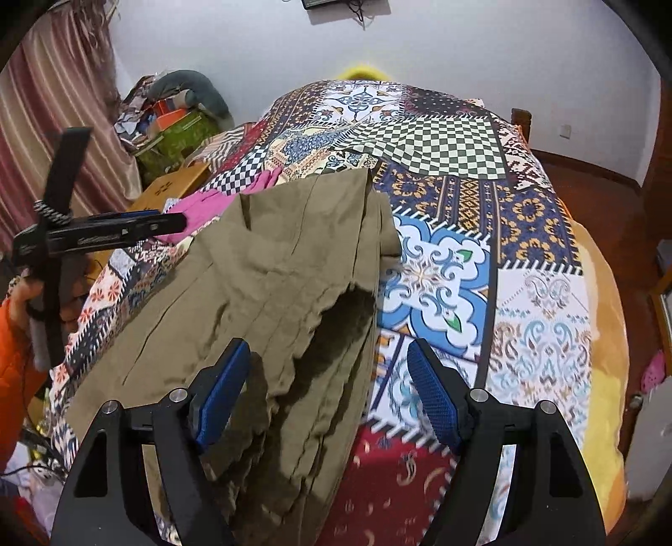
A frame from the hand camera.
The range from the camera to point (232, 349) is 10 cm.
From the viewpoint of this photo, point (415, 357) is 10 cm away.
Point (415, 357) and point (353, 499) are 9 cm apart.
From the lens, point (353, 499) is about 10 cm away.
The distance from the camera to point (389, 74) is 104 cm.
